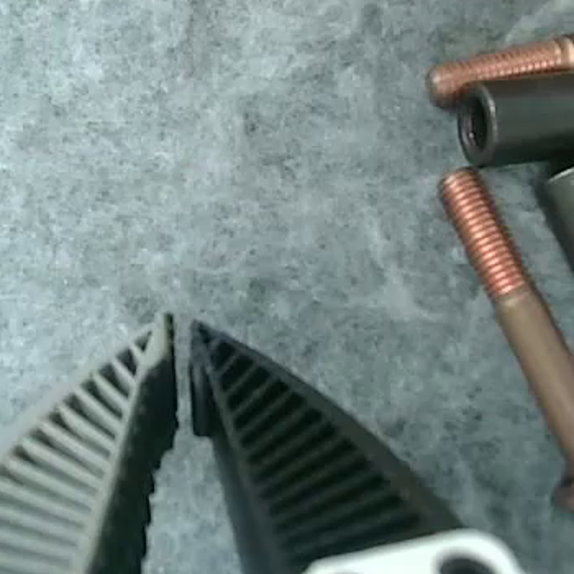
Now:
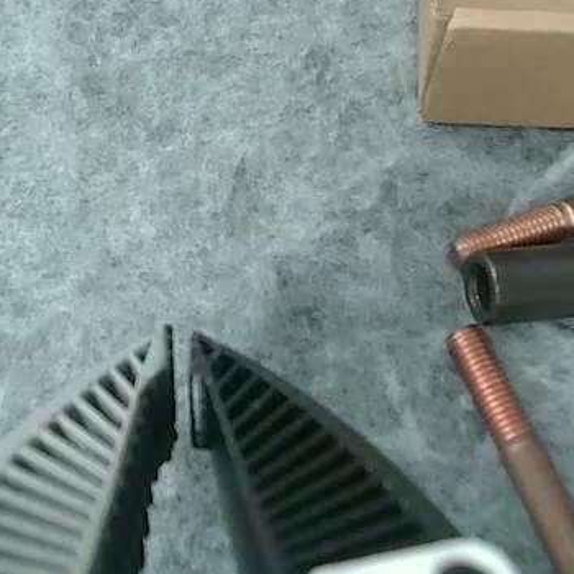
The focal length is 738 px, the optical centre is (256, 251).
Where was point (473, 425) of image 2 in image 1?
[465, 279]
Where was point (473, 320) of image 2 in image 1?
[466, 162]
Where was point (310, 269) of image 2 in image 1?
[282, 111]
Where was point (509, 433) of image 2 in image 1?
[505, 287]
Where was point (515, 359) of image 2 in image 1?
[514, 205]
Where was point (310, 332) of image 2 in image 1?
[283, 183]
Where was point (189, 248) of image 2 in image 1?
[142, 91]
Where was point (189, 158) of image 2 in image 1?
out of view
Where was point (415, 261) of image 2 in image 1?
[401, 98]
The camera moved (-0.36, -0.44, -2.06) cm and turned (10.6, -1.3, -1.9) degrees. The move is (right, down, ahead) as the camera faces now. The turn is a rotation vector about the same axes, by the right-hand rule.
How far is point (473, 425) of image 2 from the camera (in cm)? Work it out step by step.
In image 1: (465, 279)
Lens distortion: small
With the camera's turn undone = (465, 279) rotated by (-10.6, 1.3, 1.9) degrees = (485, 426)
Shift in x = 485 - 473 = 12 px
Pixels from centre = 485 - 256 = 229 px
Depth = (focal length · move right - pixels from centre · move ahead) / shift = (738 · (-0.36) - 229 · (-2.06)) / 12 = (-265.68 - (-471.74)) / 12 = 206.06 / 12 = 17.2 cm
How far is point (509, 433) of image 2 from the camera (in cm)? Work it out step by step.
In image 1: (505, 287)
Lens distortion: small
With the camera's turn undone = (505, 287) rotated by (-10.6, 1.3, 1.9) degrees = (527, 437)
Shift in x = 527 - 509 = 18 px
Pixels from centre = 527 - 256 = 271 px
Depth = (focal length · move right - pixels from centre · move ahead) / shift = (738 · (-0.36) - 271 · (-2.06)) / 18 = (-265.68 - (-558.26)) / 18 = 292.58 / 18 = 16.3 cm
